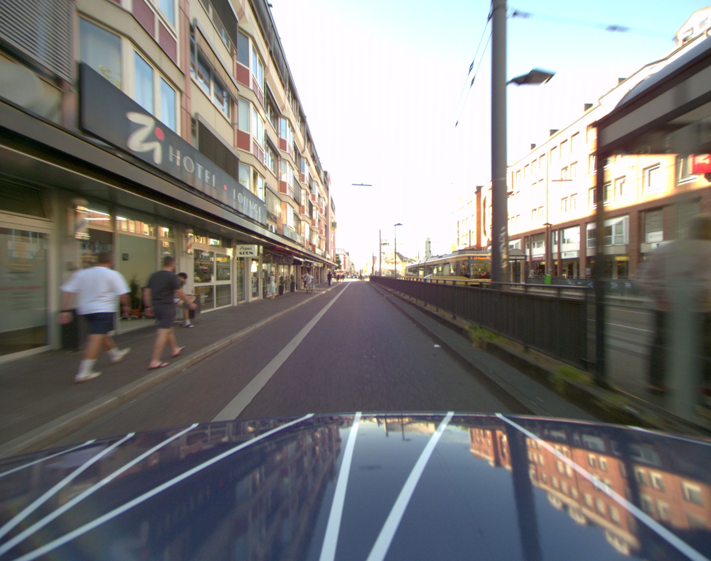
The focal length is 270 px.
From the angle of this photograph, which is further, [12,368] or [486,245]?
[486,245]

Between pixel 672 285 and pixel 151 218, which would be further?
pixel 151 218

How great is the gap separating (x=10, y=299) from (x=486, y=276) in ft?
72.2

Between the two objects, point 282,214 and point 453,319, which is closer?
point 453,319

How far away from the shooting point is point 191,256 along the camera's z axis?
8463 mm

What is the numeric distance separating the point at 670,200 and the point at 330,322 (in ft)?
85.4

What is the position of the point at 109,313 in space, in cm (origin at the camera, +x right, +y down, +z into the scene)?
(-354, 48, 397)

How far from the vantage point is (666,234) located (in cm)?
1938

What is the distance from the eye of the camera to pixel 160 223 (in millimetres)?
7625

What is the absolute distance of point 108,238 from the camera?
604cm

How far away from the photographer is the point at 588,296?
558 inches

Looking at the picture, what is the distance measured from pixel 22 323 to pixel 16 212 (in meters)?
2.02

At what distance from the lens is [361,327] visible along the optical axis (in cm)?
843

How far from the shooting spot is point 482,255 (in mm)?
20726

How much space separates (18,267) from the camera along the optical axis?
4511 millimetres

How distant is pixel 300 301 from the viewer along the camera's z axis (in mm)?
15961

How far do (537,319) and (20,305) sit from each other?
7906 millimetres

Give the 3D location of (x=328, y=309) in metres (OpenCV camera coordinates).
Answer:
(-1.24, 1.36, 12.67)

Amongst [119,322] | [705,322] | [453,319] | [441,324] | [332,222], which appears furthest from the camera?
[332,222]

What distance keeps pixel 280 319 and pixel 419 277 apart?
28.1 metres

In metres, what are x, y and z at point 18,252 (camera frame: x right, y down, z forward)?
(-5.52, -0.45, 4.53)

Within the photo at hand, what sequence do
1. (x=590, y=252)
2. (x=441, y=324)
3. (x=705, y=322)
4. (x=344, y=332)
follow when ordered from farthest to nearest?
(x=590, y=252)
(x=344, y=332)
(x=441, y=324)
(x=705, y=322)

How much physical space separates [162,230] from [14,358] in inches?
187
